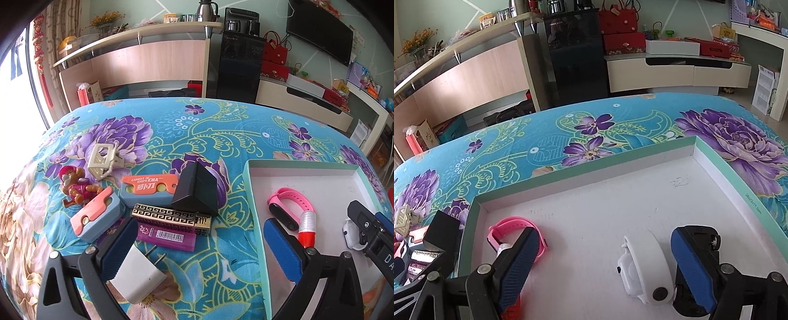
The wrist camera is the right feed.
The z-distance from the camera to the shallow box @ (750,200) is 14 cm.
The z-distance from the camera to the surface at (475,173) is 29 cm.
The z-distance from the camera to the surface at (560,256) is 16 cm.
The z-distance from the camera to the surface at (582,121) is 34 cm.
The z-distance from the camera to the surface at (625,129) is 30 cm.
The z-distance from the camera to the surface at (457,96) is 124 cm.
